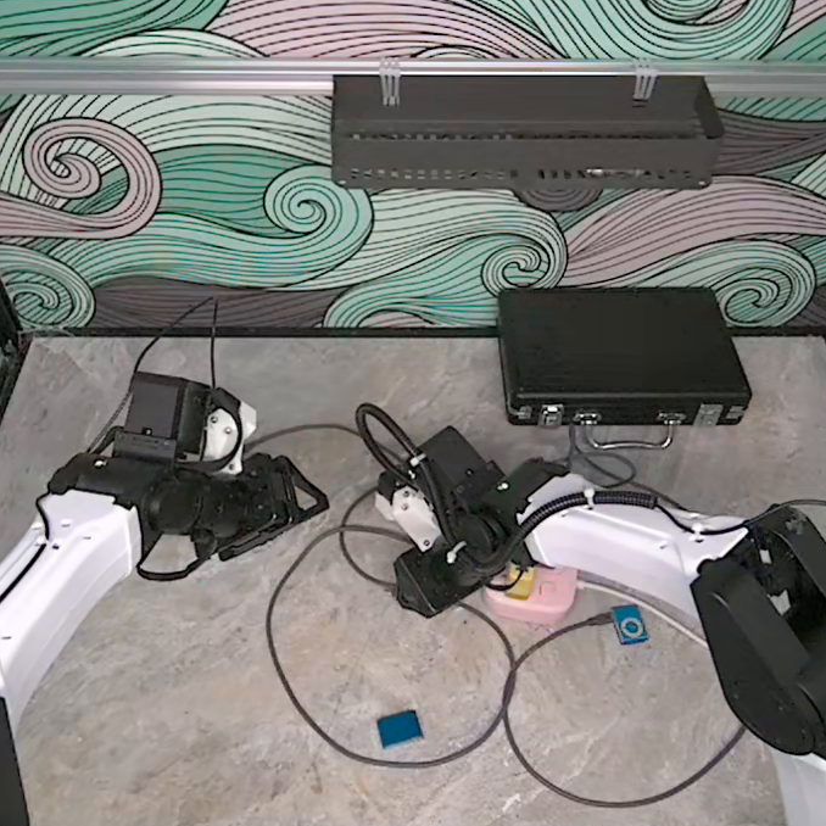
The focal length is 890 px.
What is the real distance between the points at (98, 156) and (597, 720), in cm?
85.5
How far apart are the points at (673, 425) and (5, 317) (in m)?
0.91
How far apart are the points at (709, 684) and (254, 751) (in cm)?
46.9
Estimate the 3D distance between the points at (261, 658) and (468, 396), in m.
0.44
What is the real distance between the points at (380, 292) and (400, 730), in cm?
58.4
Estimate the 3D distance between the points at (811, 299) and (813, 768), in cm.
86.2
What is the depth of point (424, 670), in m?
0.92
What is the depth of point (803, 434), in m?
1.13
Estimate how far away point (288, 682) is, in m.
0.92
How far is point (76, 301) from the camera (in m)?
1.25
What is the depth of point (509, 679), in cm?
91.3
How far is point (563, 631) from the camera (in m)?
0.95
